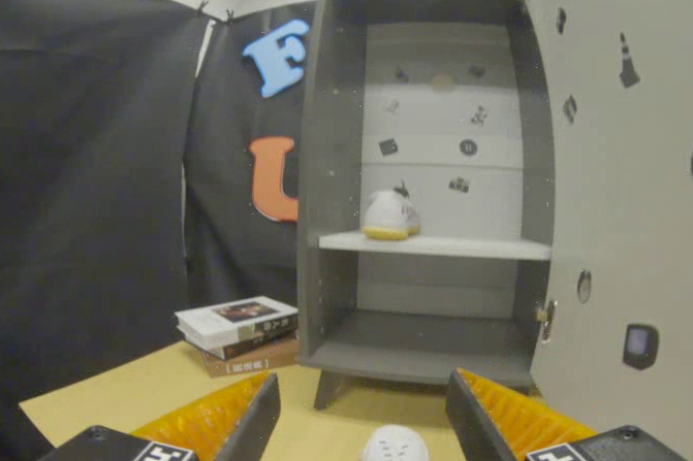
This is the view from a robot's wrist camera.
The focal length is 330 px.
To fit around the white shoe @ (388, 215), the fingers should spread 8 centimeters.
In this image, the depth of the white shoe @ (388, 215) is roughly 45 centimeters.
